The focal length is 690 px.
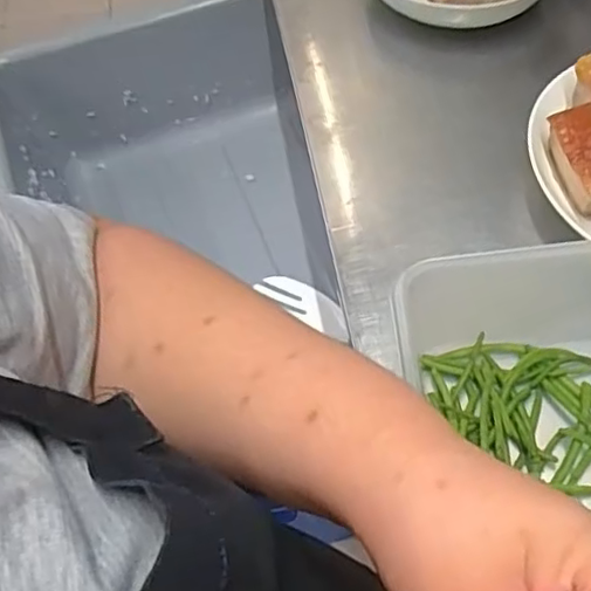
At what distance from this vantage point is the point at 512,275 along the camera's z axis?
0.44m

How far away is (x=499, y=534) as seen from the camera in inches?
7.93

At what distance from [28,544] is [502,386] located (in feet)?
1.13

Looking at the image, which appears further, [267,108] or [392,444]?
[267,108]

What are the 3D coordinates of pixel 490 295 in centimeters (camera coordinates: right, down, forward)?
(13.7, 0.0, 46.0)

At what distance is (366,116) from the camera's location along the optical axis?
2.254 feet

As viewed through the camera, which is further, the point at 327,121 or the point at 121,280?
the point at 327,121

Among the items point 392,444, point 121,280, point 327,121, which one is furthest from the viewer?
point 327,121

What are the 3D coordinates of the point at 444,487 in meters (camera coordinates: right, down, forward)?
(0.049, 0.063, 0.218)

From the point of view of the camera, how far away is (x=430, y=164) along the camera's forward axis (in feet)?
2.18

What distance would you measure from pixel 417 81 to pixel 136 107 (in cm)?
45.6

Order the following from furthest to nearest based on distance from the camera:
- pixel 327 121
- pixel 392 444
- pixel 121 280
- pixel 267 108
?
pixel 267 108 → pixel 327 121 → pixel 121 280 → pixel 392 444

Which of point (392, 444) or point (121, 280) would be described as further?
point (121, 280)

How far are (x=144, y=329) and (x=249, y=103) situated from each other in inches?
30.01

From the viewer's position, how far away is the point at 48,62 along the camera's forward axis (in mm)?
947

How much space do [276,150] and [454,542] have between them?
35.44 inches

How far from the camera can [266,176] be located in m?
1.05

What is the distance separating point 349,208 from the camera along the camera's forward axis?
1.941 feet

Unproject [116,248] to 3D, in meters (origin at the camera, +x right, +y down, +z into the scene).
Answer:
(-0.082, -0.022, 0.367)

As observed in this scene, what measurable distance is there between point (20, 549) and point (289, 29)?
2.278 feet

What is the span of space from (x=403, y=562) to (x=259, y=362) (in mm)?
108

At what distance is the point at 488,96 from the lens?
26.53 inches

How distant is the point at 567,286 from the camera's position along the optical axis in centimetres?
45.0
